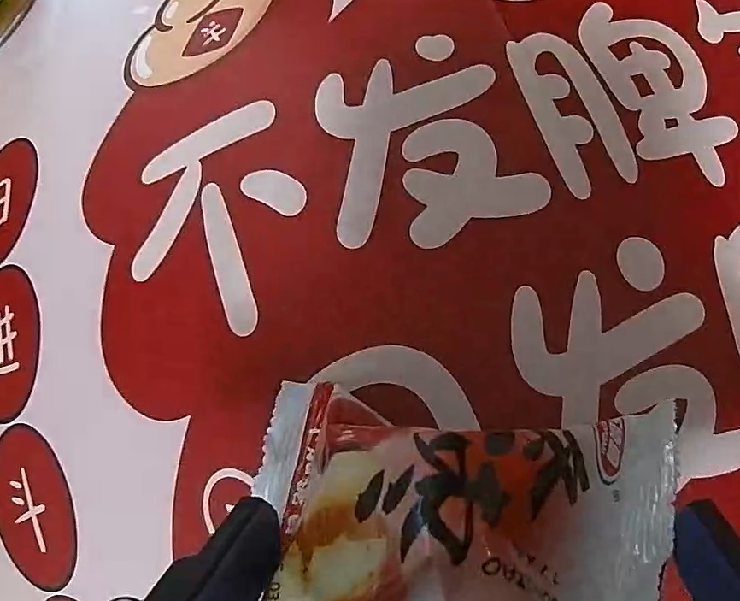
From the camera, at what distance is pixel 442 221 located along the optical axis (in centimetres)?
15.4

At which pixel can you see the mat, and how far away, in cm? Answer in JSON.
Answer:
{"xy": [72, 66], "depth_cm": 21.1}

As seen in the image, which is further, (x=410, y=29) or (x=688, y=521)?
(x=410, y=29)

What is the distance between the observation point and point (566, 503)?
9.5 centimetres

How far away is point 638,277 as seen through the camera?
0.139 metres

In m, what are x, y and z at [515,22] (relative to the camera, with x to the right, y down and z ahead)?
(0.047, -0.102, 0.167)

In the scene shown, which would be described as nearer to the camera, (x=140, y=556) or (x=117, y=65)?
(x=140, y=556)

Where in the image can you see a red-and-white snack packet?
(465, 553)

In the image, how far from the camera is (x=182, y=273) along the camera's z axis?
6.63 inches

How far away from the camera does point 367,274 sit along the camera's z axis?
6.11 inches

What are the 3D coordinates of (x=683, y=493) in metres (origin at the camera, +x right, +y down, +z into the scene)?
(0.088, 0.054, 0.123)

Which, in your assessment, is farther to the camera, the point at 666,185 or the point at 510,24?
the point at 510,24

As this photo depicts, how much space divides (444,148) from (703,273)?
8.9 cm

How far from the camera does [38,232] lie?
190 millimetres

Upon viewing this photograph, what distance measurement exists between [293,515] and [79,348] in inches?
4.58

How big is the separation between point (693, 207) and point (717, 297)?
0.030 metres

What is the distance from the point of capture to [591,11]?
16.3 centimetres

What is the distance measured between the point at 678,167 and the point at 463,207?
0.072 m

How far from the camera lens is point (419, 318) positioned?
14.9 centimetres
